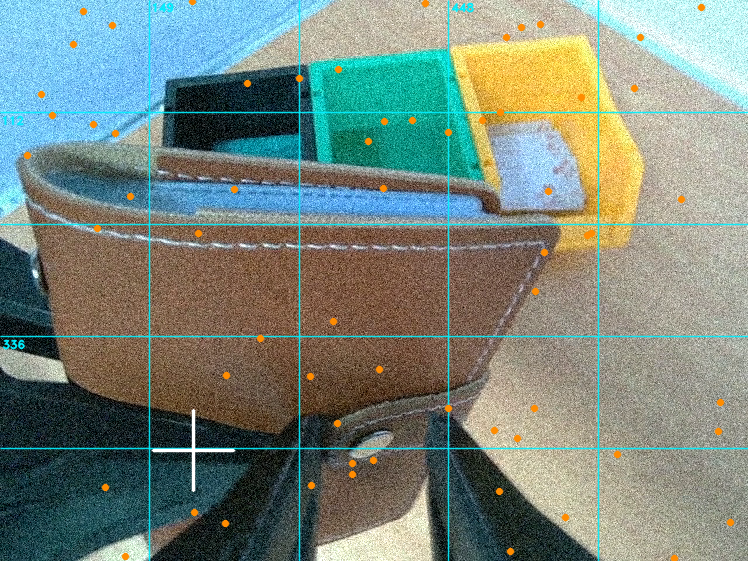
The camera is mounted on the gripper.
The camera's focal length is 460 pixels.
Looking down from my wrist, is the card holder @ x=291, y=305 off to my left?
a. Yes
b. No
a
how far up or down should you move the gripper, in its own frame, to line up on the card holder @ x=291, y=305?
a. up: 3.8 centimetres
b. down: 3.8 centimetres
a
